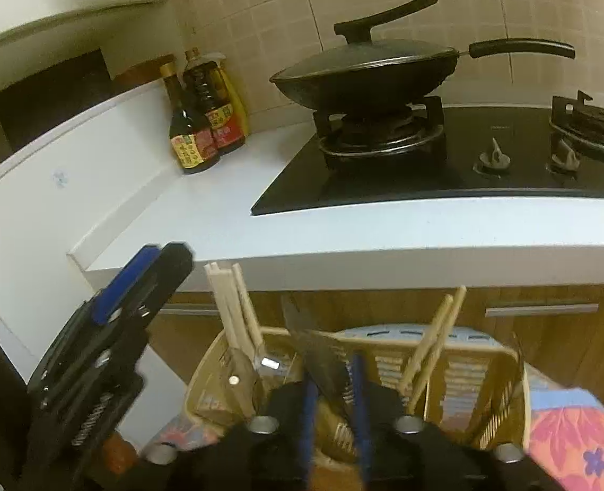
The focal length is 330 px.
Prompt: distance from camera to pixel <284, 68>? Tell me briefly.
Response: 768 millimeters, roughly.

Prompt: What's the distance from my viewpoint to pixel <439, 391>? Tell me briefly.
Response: Around 164 millimeters.

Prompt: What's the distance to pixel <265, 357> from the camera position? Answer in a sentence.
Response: That's 197 millimeters.

